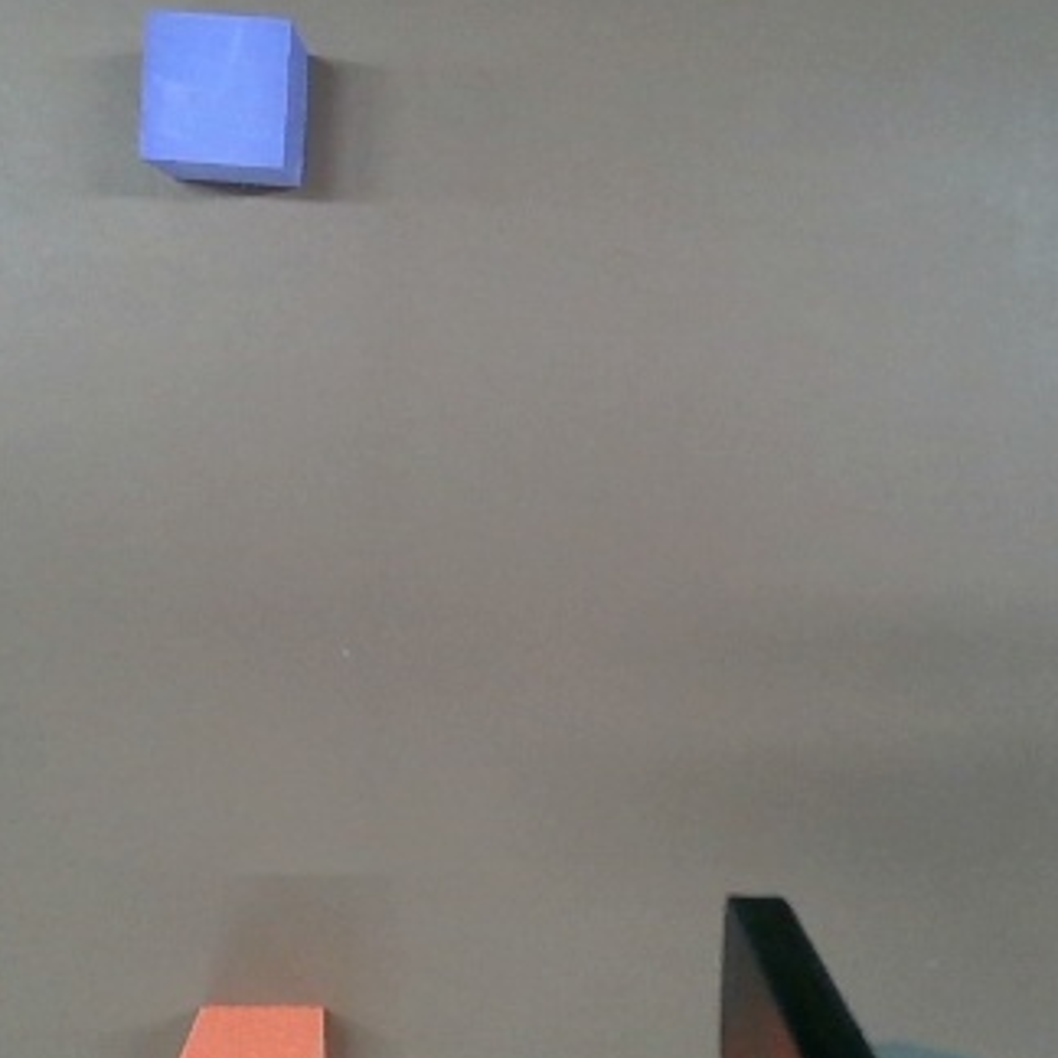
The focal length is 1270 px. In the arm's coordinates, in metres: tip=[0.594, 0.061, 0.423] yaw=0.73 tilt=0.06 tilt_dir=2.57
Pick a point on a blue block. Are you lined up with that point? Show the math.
Blue block: at (223, 76)
Where the gripper would land: (428, 531)
Gap right in the picture ≈ -0.079 m
Gap up in the picture ≈ 0.194 m
Picture right, in the arm's axes = (cos(yaw), sin(yaw)) = (cos(0.73), sin(0.73)) = (0.745, 0.667)
Picture up, in the arm's axes = (-sin(yaw), cos(yaw)) = (-0.667, 0.745)
Move = gap right × picture right + gap up × picture up = -0.079 × (0.745, 0.667) + 0.194 × (-0.667, 0.745) = (-0.188, 0.092) m
Target = tip + move = (0.594, 0.061) + (-0.188, 0.092) = (0.406, 0.153) m
Distance to move = √((-0.188)² + 0.092²) = 0.209 m
Lined up (within 0.02 m)? 0.209 ≥ 0.02, so no
